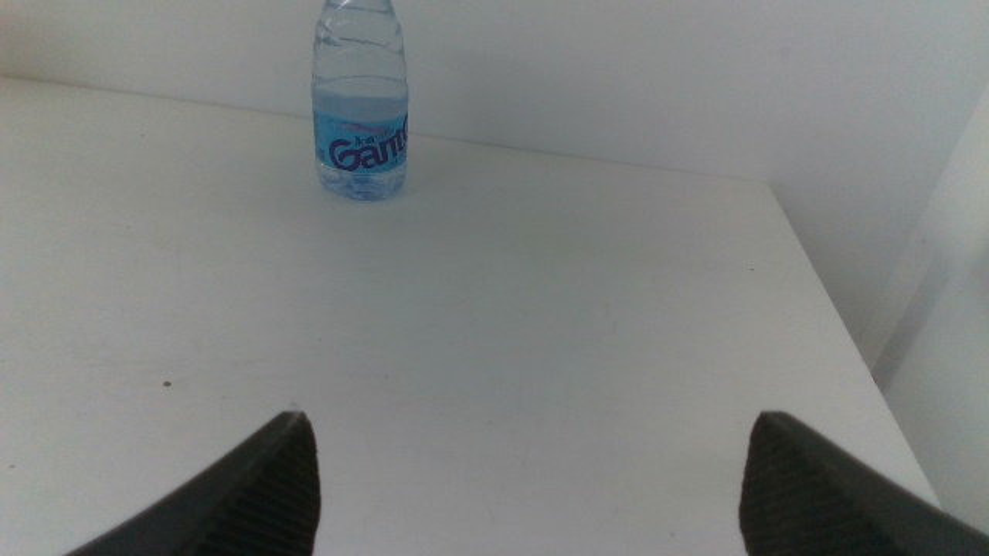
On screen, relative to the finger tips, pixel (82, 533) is lower.
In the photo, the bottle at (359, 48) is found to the left of the gripper.
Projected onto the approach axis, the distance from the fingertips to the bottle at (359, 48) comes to 381 millimetres.
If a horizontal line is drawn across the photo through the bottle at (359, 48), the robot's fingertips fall below it.
